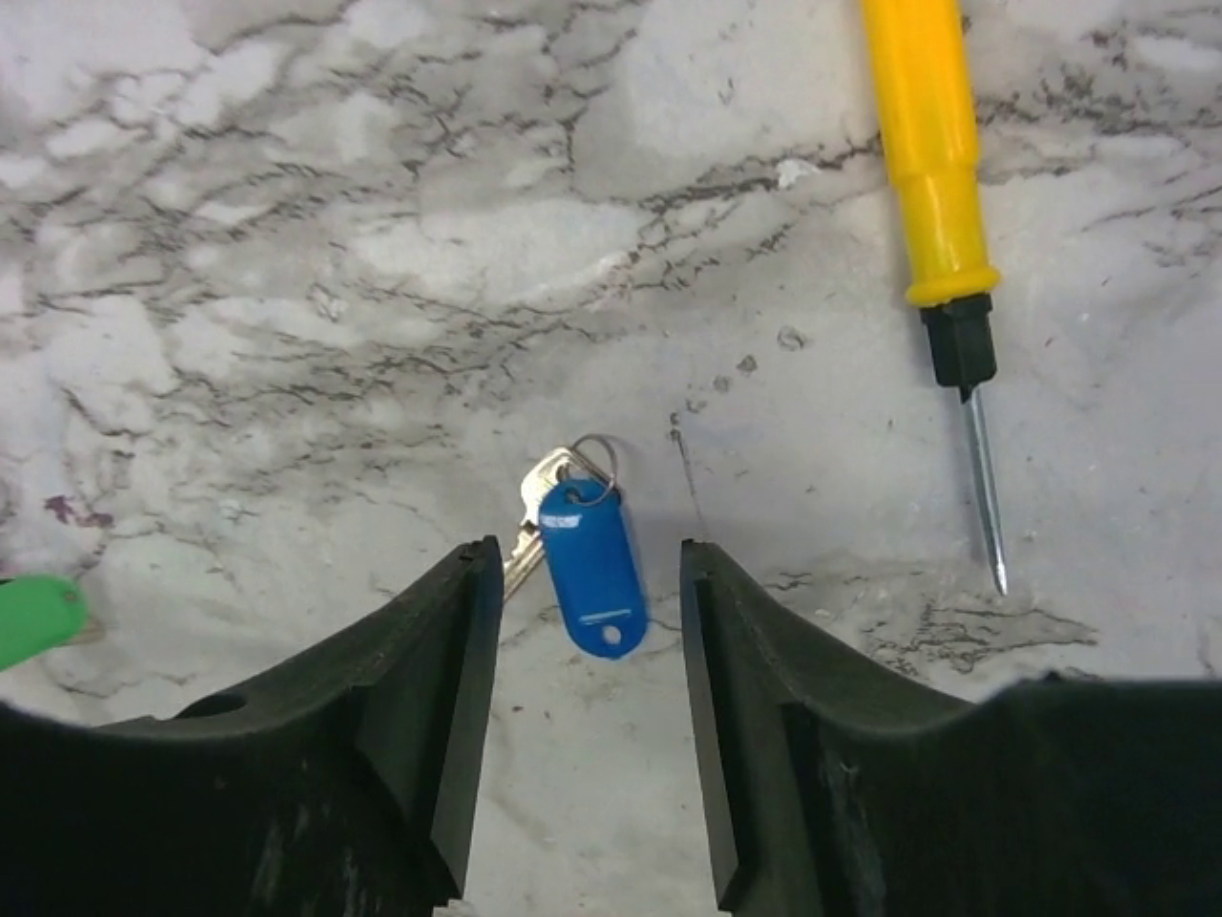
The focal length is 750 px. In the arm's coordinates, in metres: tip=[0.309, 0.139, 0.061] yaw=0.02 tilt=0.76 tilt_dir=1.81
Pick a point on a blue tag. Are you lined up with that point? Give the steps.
Blue tag: pixel (587, 545)
Spot straight below the gripper: (629, 518)
Offset right in the image ≈ -0.010 m
Offset up in the image ≈ -0.006 m
Image right, in the arm's axes = (cos(yaw), sin(yaw)) = (cos(0.02), sin(0.02)) = (1.000, 0.020)
Image up, in the arm's axes = (-sin(yaw), cos(yaw)) = (-0.020, 1.000)
Move = offset right · image right + offset up · image up = -0.010 · (1.000, 0.020) + (-0.006) · (-0.020, 1.000) = (-0.010, -0.006) m
Target = tip + move = (0.309, 0.139) + (-0.010, -0.006) = (0.299, 0.133) m
Length of the move = √((-0.010)² + (-0.006)²) = 0.012 m
Lined up (within 0.02 m)? 0.012 < 0.02, so yes
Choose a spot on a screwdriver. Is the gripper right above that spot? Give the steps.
Screwdriver: pixel (913, 37)
Spot straight below the gripper: (629, 518)
Offset right in the image ≈ 0.063 m
Offset up in the image ≈ 0.103 m
Image right, in the arm's axes = (cos(yaw), sin(yaw)) = (cos(0.02), sin(0.02)) = (1.000, 0.020)
Image up, in the arm's axes = (-sin(yaw), cos(yaw)) = (-0.020, 1.000)
Move = offset right · image right + offset up · image up = 0.063 · (1.000, 0.020) + 0.103 · (-0.020, 1.000) = (0.061, 0.104) m
Target = tip + move = (0.309, 0.139) + (0.061, 0.104) = (0.370, 0.243) m
Length of the move = √(0.061² + 0.104²) = 0.121 m
Lined up (within 0.02 m)? 0.121 ≥ 0.02, so no
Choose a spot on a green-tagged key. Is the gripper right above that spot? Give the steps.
Green-tagged key: pixel (44, 612)
Spot straight below the gripper: (629, 518)
Offset right in the image ≈ -0.164 m
Offset up in the image ≈ -0.026 m
Image right, in the arm's axes = (cos(yaw), sin(yaw)) = (cos(0.02), sin(0.02)) = (1.000, 0.020)
Image up, in the arm's axes = (-sin(yaw), cos(yaw)) = (-0.020, 1.000)
Move = offset right · image right + offset up · image up = -0.164 · (1.000, 0.020) + (-0.026) · (-0.020, 1.000) = (-0.163, -0.029) m
Target = tip + move = (0.309, 0.139) + (-0.163, -0.029) = (0.146, 0.110) m
Length of the move = √((-0.163)² + (-0.029)²) = 0.166 m
Lined up (within 0.02 m)? 0.166 ≥ 0.02, so no
